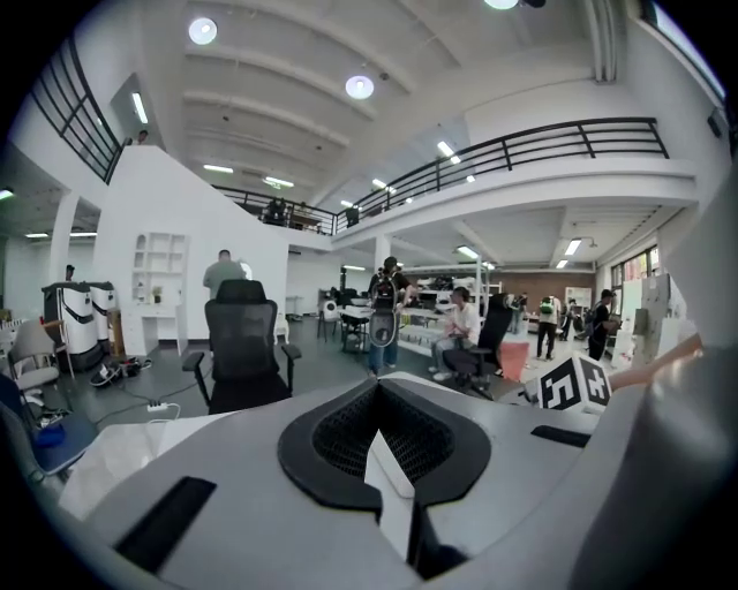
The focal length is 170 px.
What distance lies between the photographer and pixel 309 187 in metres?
6.644

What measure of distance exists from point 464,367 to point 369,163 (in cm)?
535.0

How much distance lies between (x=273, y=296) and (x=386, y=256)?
242.3 centimetres

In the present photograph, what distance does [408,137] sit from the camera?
129.39 inches

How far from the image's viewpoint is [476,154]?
7.061ft

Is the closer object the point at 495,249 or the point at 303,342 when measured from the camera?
the point at 303,342

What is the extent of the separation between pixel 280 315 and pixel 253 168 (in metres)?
6.111

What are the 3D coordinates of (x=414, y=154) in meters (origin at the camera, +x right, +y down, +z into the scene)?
(1.326, -4.558, 4.761)

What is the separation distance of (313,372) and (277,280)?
193.6 cm

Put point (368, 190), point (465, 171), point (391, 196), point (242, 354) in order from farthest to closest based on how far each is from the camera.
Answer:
point (368, 190), point (391, 196), point (465, 171), point (242, 354)

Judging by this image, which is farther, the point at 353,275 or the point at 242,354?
the point at 353,275

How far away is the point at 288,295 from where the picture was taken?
17.391 feet

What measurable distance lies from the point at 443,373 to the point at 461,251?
10.339 ft

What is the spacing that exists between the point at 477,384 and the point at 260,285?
2.411m

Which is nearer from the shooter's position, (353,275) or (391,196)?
(391,196)

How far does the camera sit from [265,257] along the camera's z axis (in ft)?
9.700

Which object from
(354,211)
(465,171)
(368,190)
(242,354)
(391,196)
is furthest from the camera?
(368,190)

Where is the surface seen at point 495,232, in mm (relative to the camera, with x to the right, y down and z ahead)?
(2727, -1391, 3356)

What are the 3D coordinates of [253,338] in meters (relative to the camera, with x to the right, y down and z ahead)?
(-0.837, 0.309, 1.052)

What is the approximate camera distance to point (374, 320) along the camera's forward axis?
2178 mm

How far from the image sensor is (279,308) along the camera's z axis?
3.127m

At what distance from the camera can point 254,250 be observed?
110.26 inches

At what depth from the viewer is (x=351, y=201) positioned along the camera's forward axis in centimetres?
763.6
